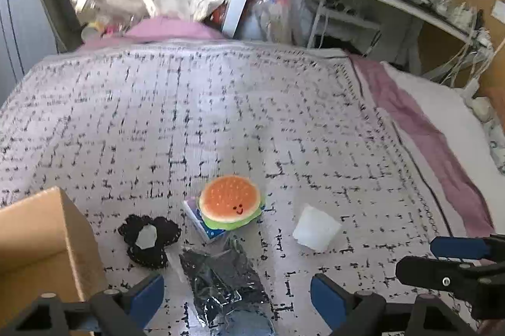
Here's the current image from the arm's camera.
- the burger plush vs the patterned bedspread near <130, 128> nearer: The burger plush.
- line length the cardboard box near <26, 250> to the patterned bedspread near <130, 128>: 23.5 cm.
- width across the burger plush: 6.0 cm.
